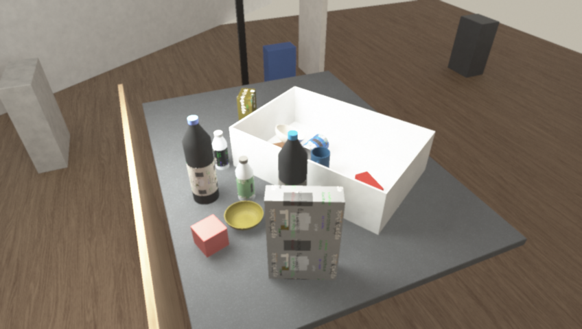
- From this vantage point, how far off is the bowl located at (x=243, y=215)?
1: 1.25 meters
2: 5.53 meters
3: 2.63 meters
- 1
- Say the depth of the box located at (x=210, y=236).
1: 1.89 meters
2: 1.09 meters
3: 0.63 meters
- 2
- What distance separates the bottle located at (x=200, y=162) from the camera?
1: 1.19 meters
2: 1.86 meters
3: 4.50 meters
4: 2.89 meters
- 1
